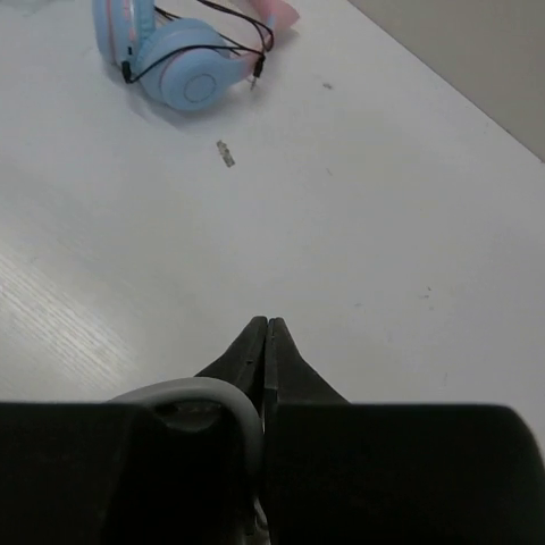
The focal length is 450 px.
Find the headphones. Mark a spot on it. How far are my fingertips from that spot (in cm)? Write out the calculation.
Where the fingertips would meet: pixel (267, 326), depth ~ 14.9 cm
Headphones: pixel (185, 65), depth ~ 39.7 cm
Ahead = object depth - fingertip depth = 39.7 - 14.9 = 24.8 cm
Right of the fingertips ~ -8.3 cm
Down from the fingertips ~ -20.2 cm
Distance = sqrt(ahead**2 + right**2 + down**2) = sqrt(24.8**2 + (-8.3)**2 + (-20.2)**2) = 33.0 cm
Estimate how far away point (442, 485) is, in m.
0.030
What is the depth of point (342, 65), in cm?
54.9
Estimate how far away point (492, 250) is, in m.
0.526
